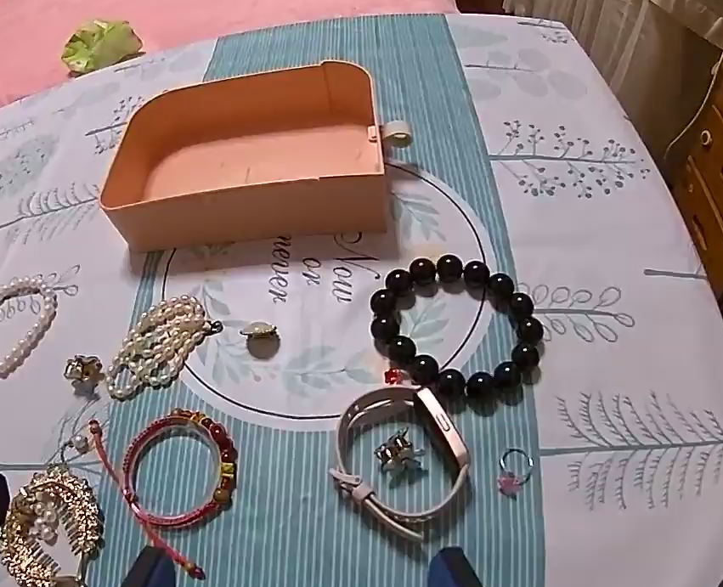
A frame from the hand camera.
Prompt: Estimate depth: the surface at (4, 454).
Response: The surface at (4, 454) sits about 25.2 cm away.

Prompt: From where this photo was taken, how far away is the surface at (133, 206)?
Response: About 29.0 cm.

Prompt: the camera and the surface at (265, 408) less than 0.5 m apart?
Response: yes

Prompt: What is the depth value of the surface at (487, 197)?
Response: 33.3 cm or so.

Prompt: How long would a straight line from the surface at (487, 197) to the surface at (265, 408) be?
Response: Roughly 19.5 cm.

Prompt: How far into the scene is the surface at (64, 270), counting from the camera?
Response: It's 32.9 cm away.

